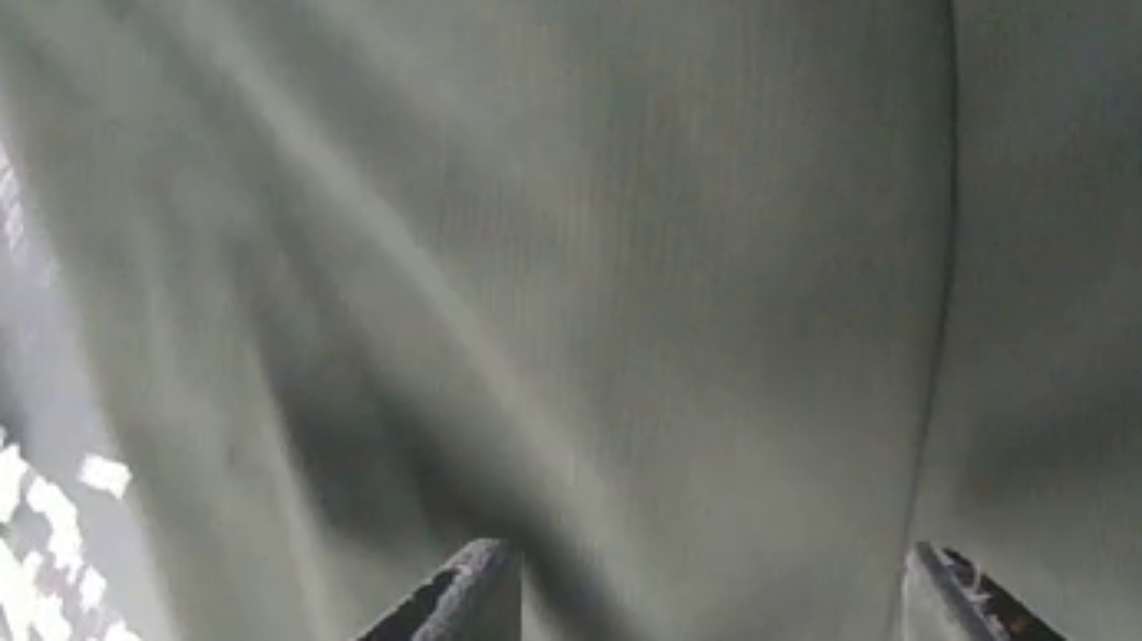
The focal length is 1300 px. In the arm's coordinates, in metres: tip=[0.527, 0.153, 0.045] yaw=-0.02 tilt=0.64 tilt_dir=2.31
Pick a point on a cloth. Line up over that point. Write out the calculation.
Cloth: pixel (721, 104)
Going straight down, the gripper lands at: (813, 468)
Gap right in the picture ≈ -0.012 m
Gap up in the picture ≈ 0.048 m
Picture right, in the arm's axes = (cos(yaw), sin(yaw)) = (cos(-0.02), sin(-0.02)) = (1.000, -0.020)
Picture up, in the arm's axes = (-sin(yaw), cos(yaw)) = (0.020, 1.000)
Move = gap right * picture right + gap up * picture up = -0.012 * (1.000, -0.020) + 0.048 * (0.020, 1.000) = (-0.011, 0.048) m
Goal = tip + move = (0.527, 0.153) + (-0.011, 0.048) = (0.516, 0.201) m
Distance to move = sqrt((-0.011)^2 + 0.048^2) = 0.049 m
Lined up already (within 0.02 m)? 0.049 >= 0.02, so no
